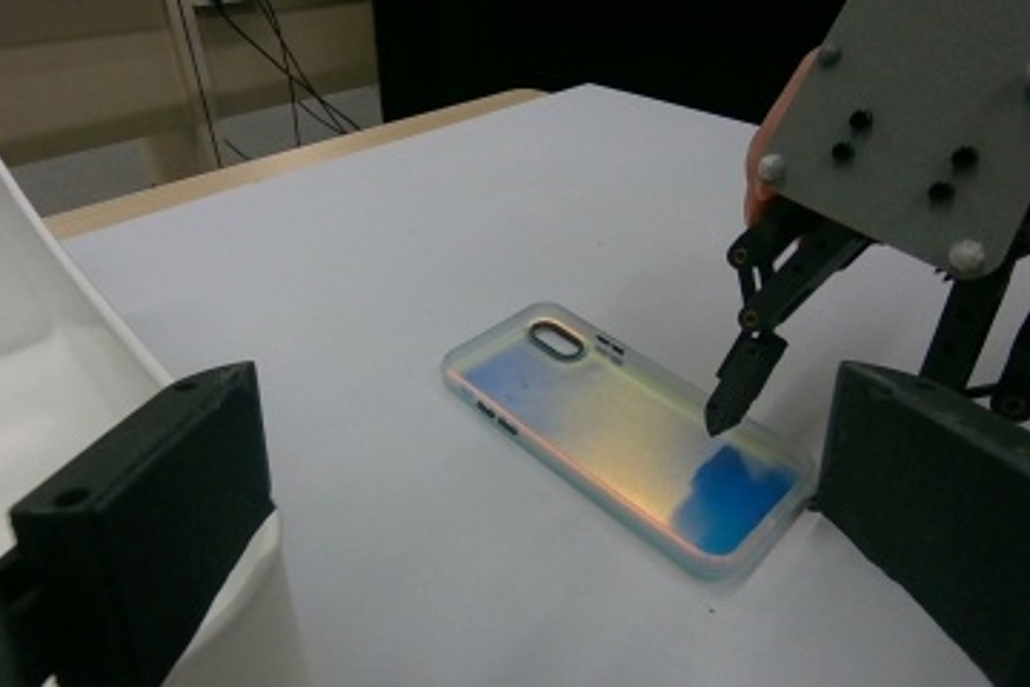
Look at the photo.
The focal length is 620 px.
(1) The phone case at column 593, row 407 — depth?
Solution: 264 mm
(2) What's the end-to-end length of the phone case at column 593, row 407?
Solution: 153 mm
